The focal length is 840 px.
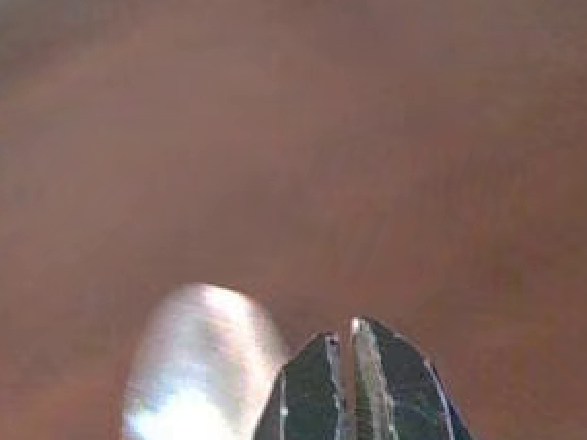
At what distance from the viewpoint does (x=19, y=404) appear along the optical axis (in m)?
0.251

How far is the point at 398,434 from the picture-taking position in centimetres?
7.9

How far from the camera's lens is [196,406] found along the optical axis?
0.215m

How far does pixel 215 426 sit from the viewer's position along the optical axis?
209mm

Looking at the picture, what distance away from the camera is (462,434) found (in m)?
0.081

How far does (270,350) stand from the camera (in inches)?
8.80
